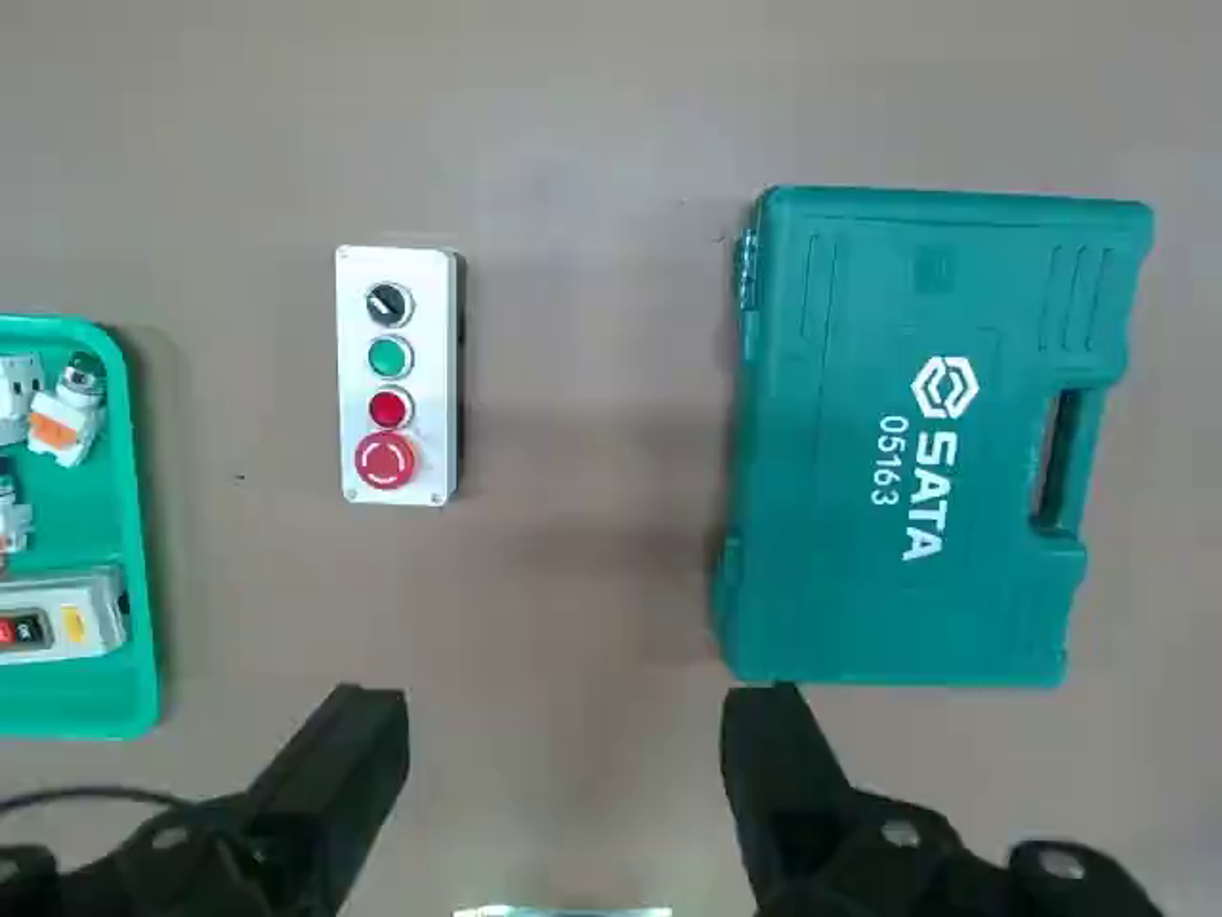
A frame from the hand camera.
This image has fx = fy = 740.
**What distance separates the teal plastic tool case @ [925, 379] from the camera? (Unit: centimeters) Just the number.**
48.3

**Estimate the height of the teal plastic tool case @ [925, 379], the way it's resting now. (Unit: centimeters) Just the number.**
7.4

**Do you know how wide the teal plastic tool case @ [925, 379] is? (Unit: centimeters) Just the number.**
25.6

